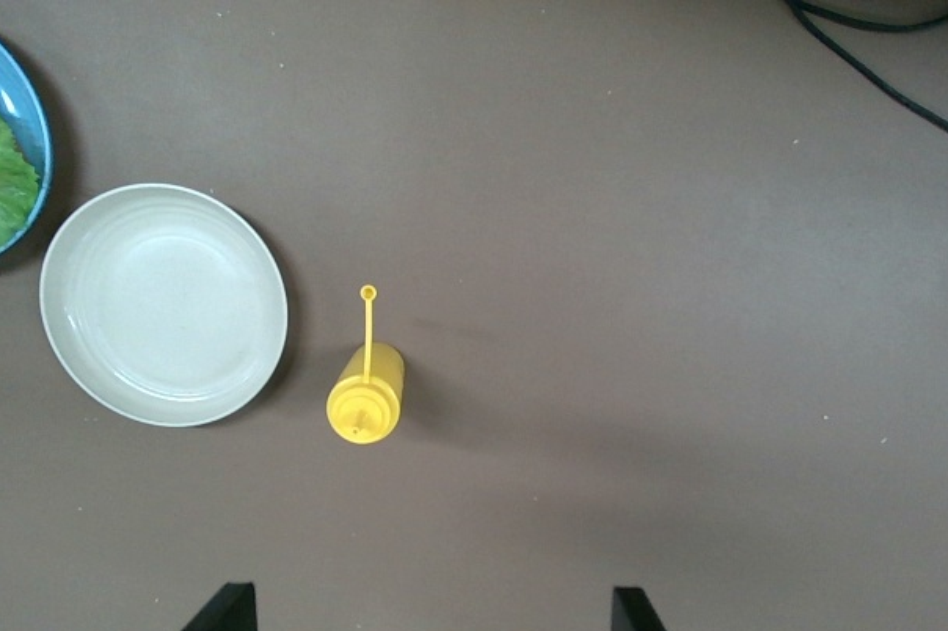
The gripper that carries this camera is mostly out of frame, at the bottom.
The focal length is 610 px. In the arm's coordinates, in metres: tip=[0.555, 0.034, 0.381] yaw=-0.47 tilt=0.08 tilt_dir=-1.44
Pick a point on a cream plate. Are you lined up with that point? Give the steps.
Cream plate: at (164, 302)
Where the gripper would land: (444, 370)
Offset right in the picture ≈ -0.236 m
Offset up in the picture ≈ 0.064 m
Picture right, in the arm's axes = (cos(yaw), sin(yaw)) = (cos(-0.47), sin(-0.47)) = (0.892, -0.453)
Picture up, in the arm's axes = (-sin(yaw), cos(yaw)) = (0.453, 0.892)
Move = offset right × picture right + offset up × picture up = -0.236 × (0.892, -0.453) + 0.064 × (0.453, 0.892) = (-0.182, 0.164) m
New position = tip + move = (0.555, 0.034) + (-0.182, 0.164) = (0.373, 0.198) m
Length of the move = √((-0.182)² + 0.164²) = 0.245 m
Lined up (within 0.02 m)? 0.245 ≥ 0.02, so no
